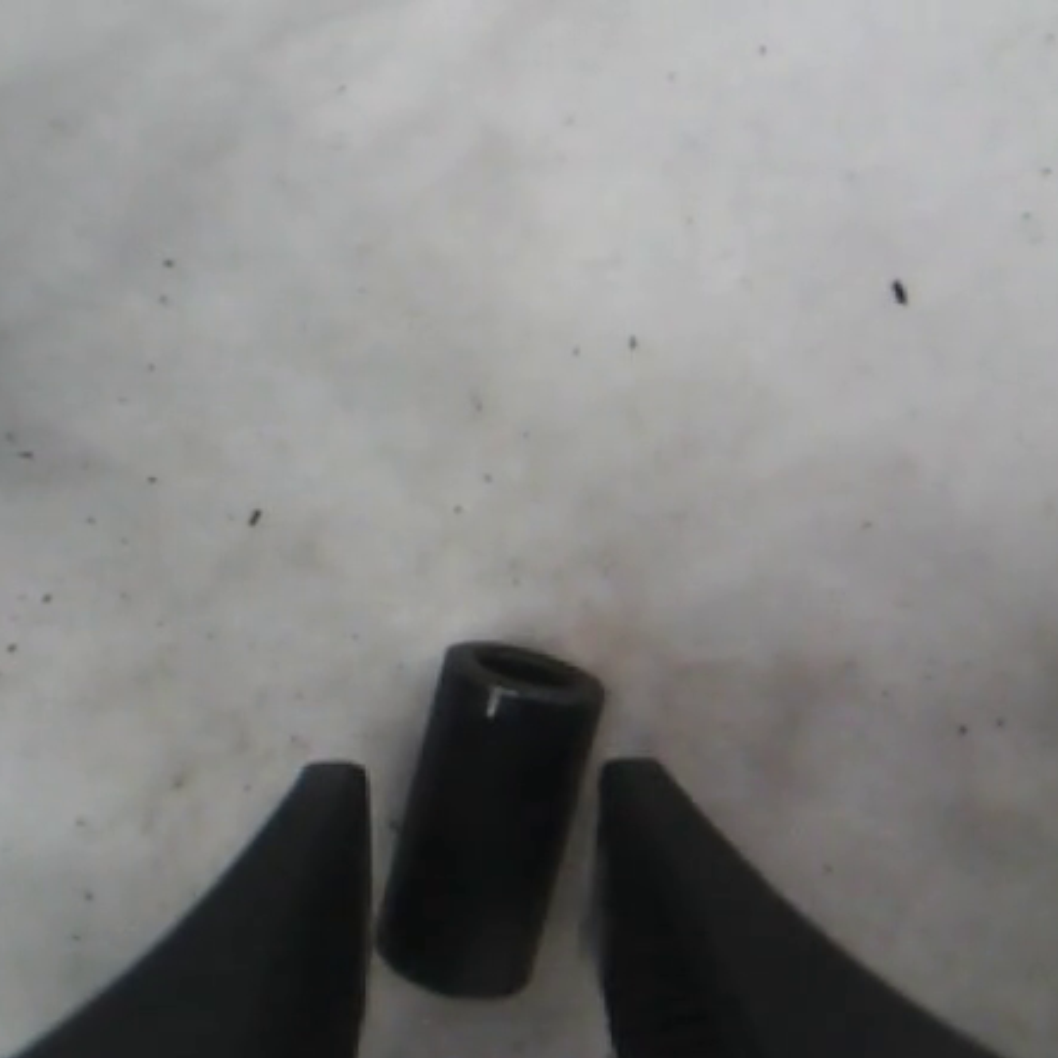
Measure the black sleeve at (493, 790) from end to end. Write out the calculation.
Real size ≈ 3.7 cm
Edge pixels: (439, 991), (531, 650)
Size in the image = √((531 − 439)² + (991 − 650)²) = 353 px
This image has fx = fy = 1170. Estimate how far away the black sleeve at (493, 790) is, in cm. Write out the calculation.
Depth = focal length × real size ÷ size in the image = 1170 × 3.7 ÷ 353 = 12.3 cm
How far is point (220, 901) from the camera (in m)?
0.088
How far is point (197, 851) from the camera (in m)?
0.138
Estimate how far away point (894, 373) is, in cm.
12.7
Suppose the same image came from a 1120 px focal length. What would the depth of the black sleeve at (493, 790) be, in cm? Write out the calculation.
Depth = focal length × real size ÷ size in the image = 1120 × 3.7 ÷ 353 = 11.7 cm
